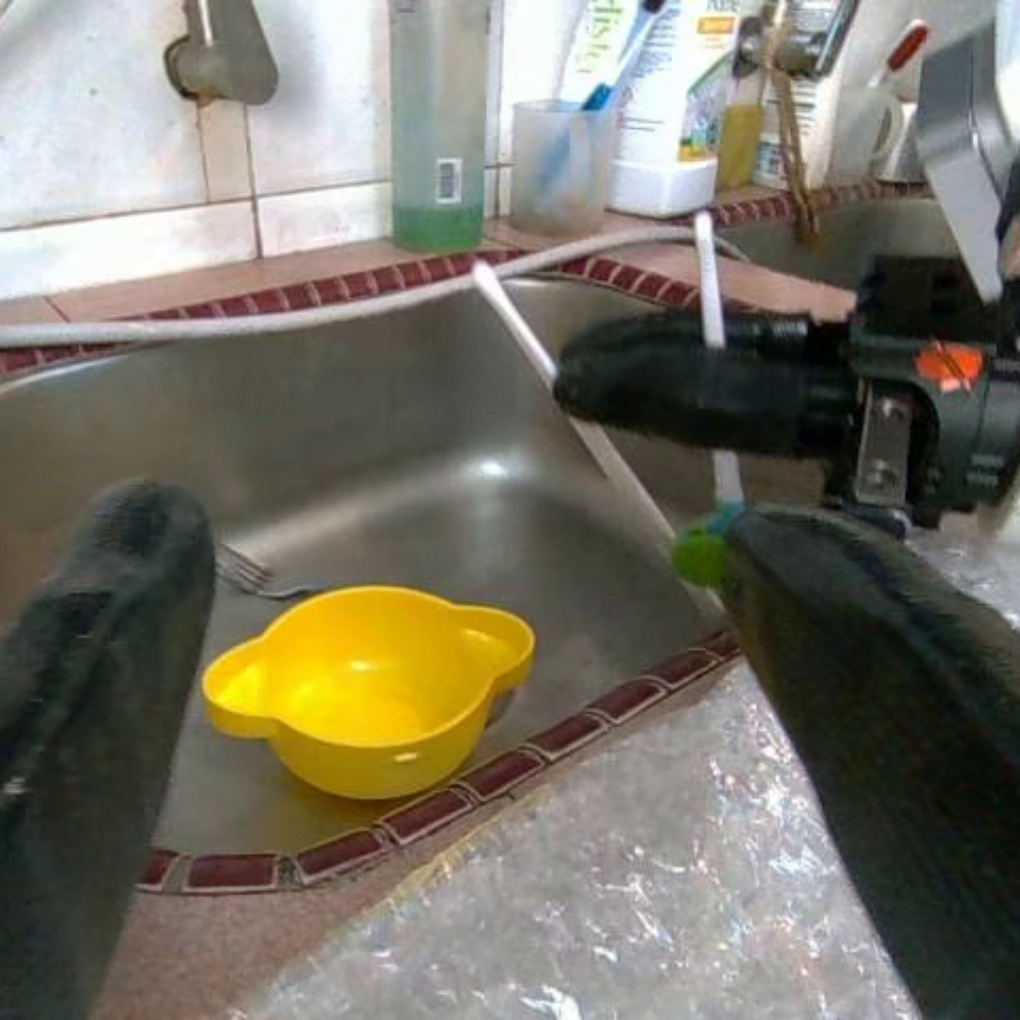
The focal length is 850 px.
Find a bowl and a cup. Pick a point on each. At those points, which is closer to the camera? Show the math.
Bowl: at (370, 685), depth ≈ 38.5 cm
Cup: at (559, 139), depth ≈ 56.7 cm
Depths: 38.5 < 56.7
Closer: bowl
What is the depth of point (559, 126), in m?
0.562
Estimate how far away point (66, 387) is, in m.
0.409
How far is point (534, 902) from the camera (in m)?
0.116
